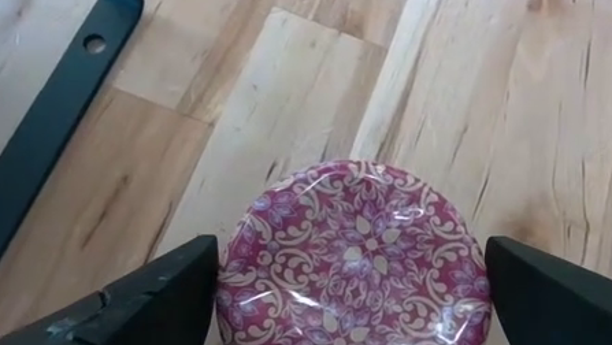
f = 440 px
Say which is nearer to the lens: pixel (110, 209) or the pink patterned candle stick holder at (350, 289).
The pink patterned candle stick holder at (350, 289) is the nearer one.

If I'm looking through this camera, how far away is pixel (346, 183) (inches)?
About 3.8 in.

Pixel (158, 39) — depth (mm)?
It's 144 mm away.

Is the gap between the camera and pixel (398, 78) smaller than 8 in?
yes

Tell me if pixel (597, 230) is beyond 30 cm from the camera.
no

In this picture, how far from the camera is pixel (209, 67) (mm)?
143 mm or so.

